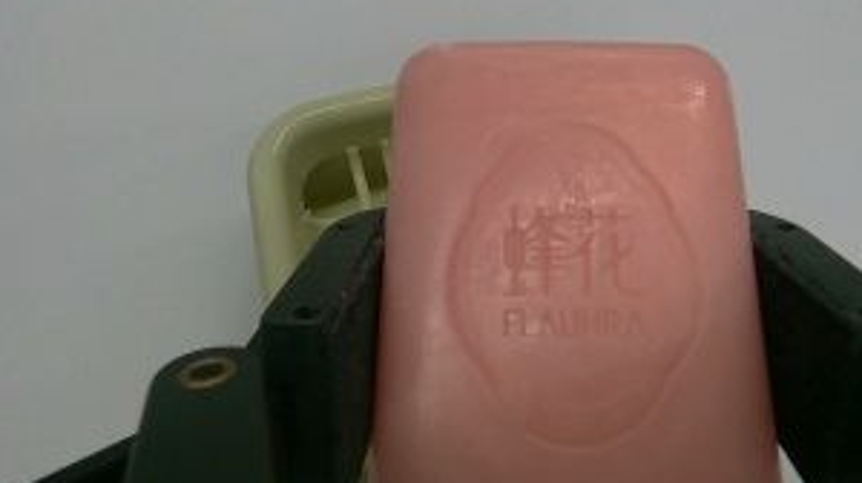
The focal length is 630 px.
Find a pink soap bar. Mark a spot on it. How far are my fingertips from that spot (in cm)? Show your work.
Where the fingertips would meet: pixel (544, 260), depth ~ 11.4 cm
Pink soap bar: pixel (573, 426), depth ~ 7.4 cm
Ahead = object depth - fingertip depth = 7.4 - 11.4 = -4.0 cm
Right of the fingertips ~ 0.0 cm
Down from the fingertips ~ 1.7 cm
Distance = sqrt(ahead**2 + right**2 + down**2) = sqrt((-4.0)**2 + 0.0**2 + 1.7**2) = 4.3 cm
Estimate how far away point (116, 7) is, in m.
0.21
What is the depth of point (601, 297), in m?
0.08
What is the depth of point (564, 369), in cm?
7.6
